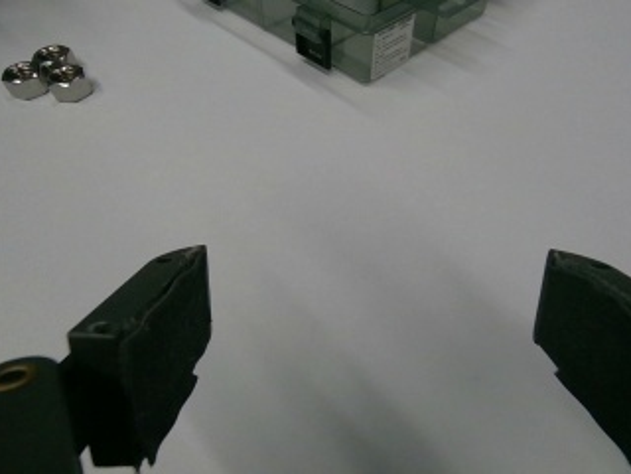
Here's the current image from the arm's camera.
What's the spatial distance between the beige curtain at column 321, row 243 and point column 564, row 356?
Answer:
Beige curtain not found
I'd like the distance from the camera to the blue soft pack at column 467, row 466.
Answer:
Not in the image
camera-to-point column 326, row 115 minus camera-to-point column 127, row 210?
Answer:
1.3in
At which pixel can you see the organizer box, and how far away, in inches?
Answer:
column 391, row 36, 9.4in
Please compute the straight-line distance between point column 440, row 352 and point column 340, row 285.
Answer:
1.8in
